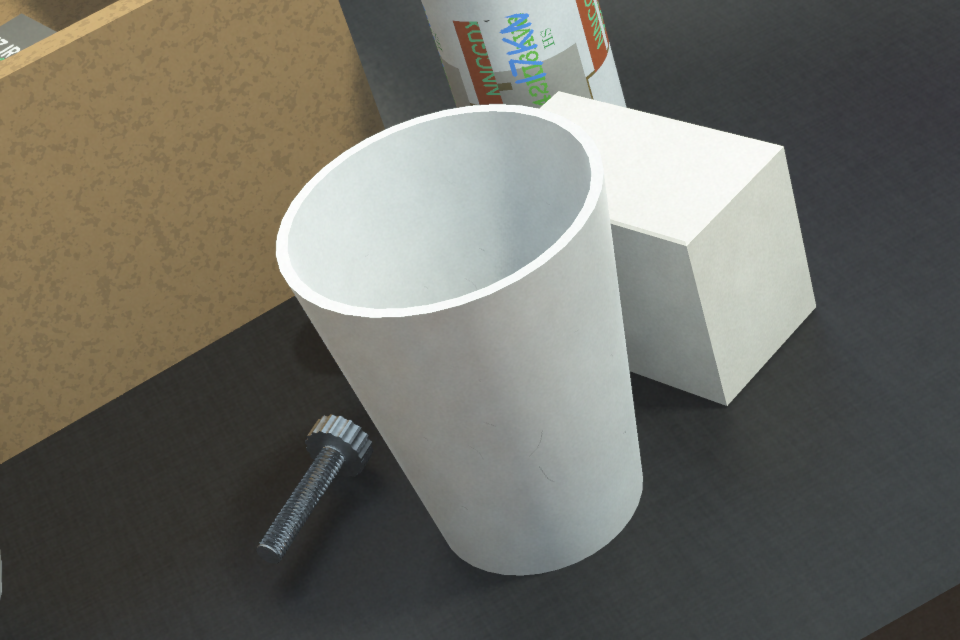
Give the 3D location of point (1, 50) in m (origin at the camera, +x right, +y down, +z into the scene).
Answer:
(-0.202, -0.114, 0.792)

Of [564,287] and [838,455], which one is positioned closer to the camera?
[564,287]

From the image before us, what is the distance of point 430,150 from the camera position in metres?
0.502

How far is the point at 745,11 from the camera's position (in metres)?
0.696

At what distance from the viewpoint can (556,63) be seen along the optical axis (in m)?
0.577

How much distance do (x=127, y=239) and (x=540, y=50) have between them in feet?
0.471

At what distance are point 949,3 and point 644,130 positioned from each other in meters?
0.177

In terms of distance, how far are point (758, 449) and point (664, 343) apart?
4.1cm

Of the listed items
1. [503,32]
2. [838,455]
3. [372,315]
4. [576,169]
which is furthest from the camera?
[503,32]

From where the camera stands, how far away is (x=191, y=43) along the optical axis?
0.574 meters

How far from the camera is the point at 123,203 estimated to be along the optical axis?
0.588 meters

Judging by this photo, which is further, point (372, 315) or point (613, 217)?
point (613, 217)

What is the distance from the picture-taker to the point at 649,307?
20.91 inches

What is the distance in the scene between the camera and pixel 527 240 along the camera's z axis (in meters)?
0.513

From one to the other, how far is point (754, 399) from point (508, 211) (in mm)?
92

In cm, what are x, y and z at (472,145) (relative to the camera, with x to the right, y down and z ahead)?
(-0.2, -4.7, 50.0)

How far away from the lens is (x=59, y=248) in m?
0.584
